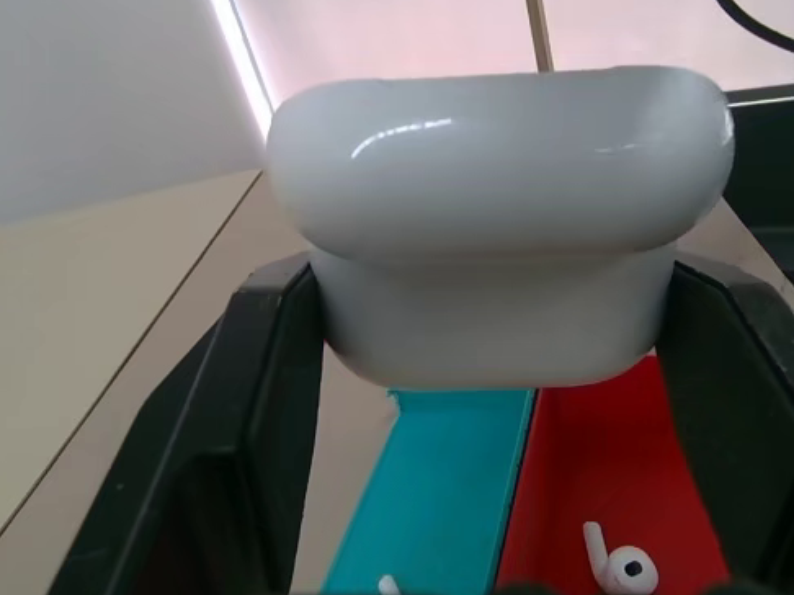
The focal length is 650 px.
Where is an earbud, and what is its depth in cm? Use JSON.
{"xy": [626, 572], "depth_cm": 20.1}
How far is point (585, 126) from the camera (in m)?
0.071
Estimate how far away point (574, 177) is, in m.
0.070
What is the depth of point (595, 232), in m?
0.073
